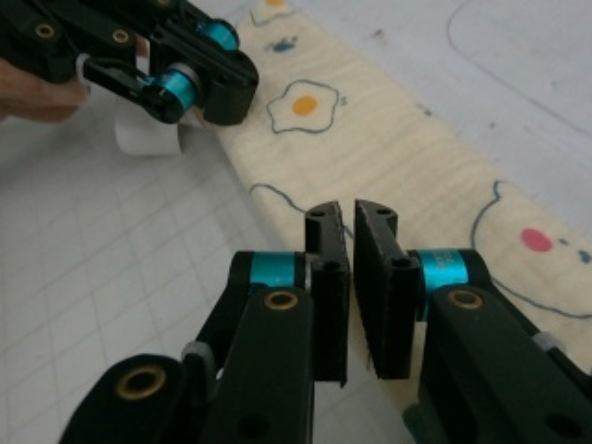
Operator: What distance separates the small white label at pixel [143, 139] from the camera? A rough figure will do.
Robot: 20 centimetres
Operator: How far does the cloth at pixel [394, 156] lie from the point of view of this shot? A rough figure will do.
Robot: 13 centimetres
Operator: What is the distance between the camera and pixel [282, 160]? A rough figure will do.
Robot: 15 centimetres
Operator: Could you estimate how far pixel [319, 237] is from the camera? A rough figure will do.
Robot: 9 centimetres
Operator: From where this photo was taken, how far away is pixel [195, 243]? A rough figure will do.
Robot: 18 centimetres
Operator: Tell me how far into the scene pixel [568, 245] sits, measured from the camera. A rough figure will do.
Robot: 9 centimetres
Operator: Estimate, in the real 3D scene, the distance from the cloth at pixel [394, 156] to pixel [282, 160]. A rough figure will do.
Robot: 4 centimetres
